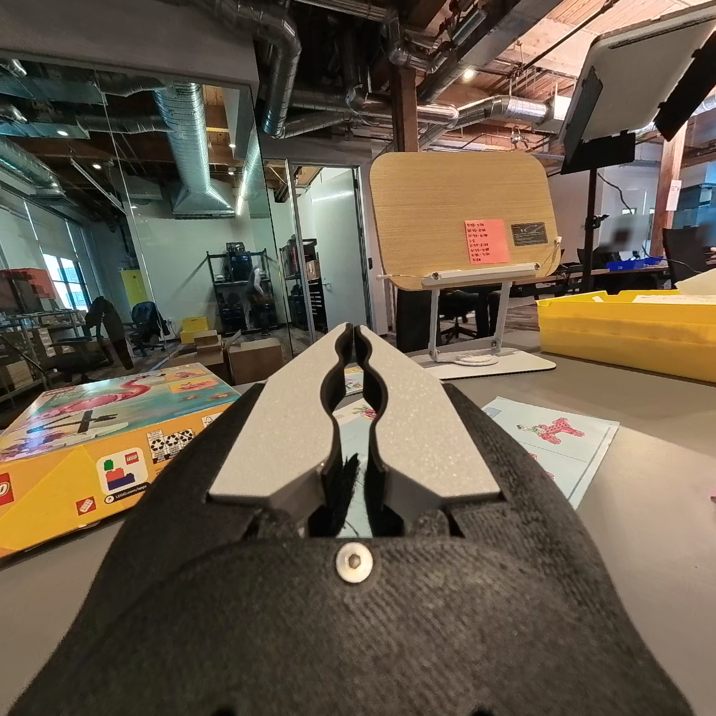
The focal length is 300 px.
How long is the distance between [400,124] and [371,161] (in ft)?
4.452

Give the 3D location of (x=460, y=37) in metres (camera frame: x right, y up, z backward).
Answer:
(0.787, 2.457, -2.300)

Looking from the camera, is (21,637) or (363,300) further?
(363,300)

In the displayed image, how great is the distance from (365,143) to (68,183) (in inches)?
181.27

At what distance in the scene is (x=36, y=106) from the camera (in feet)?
9.456

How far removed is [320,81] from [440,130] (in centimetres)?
142.9

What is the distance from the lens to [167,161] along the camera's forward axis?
4.633 m

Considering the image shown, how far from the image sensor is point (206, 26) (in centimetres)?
210.1

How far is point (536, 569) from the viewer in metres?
0.053

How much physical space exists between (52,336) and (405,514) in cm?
527.0

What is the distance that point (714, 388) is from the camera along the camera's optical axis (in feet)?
1.239

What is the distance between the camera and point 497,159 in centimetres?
54.3

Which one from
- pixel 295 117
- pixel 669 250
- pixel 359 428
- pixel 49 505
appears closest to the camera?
pixel 49 505

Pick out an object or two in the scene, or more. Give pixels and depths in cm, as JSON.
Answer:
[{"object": "wooden book stand", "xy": [461, 220], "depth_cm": 51.9}, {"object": "booklet", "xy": [554, 437], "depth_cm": 29.8}, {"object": "yellow bin", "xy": [627, 325], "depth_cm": 45.7}, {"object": "Lego box", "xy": [108, 426], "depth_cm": 26.0}]

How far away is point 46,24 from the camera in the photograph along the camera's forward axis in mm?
1822

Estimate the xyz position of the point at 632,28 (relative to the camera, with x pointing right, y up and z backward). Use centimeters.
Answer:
(54.8, 65.7, -60.0)

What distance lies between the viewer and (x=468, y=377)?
49.3 cm

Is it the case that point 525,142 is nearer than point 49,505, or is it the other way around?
point 49,505
